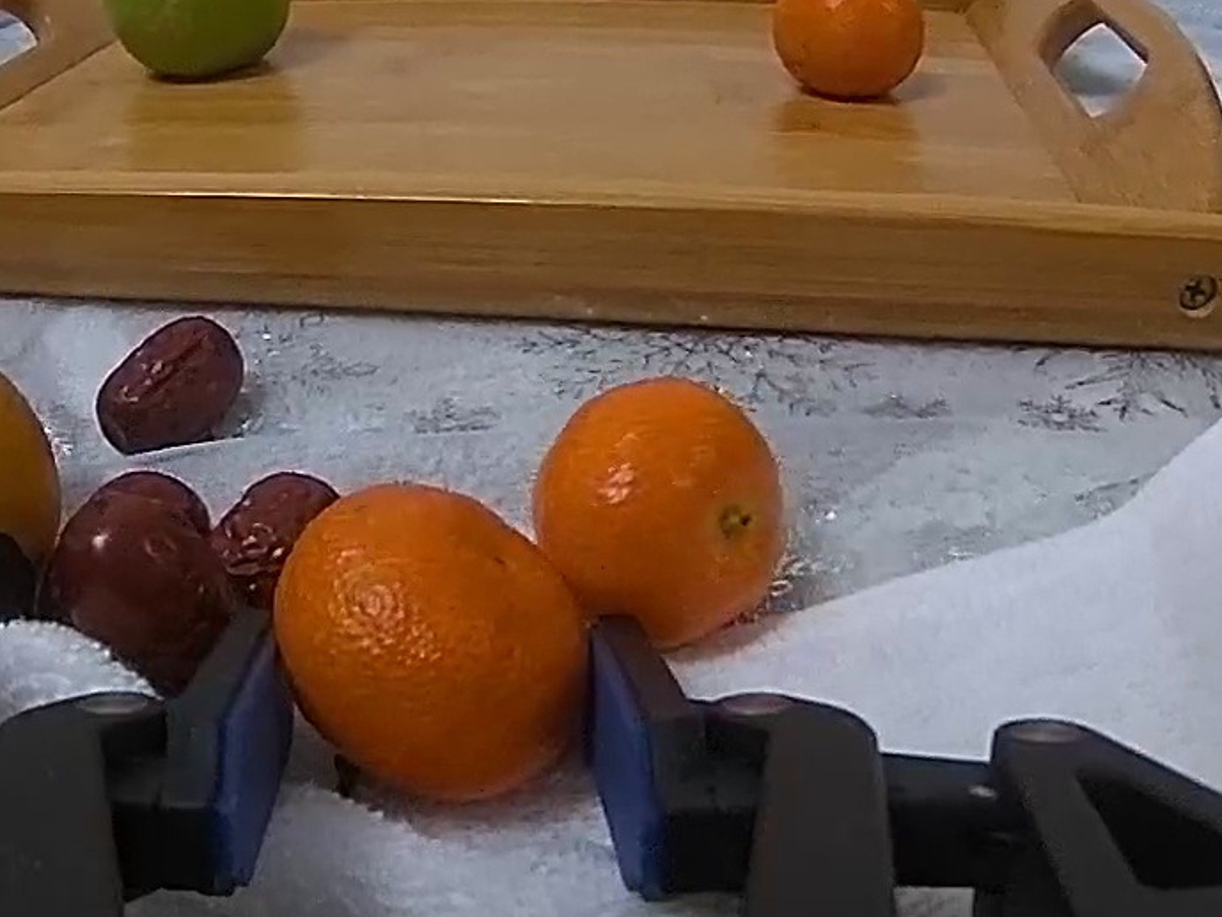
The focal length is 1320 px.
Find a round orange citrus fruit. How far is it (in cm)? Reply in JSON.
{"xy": [428, 637], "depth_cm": 12.8}
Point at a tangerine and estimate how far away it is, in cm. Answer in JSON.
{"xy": [852, 22], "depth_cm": 33.7}
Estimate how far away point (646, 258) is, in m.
0.246
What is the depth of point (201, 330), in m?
0.237
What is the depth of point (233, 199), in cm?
26.0
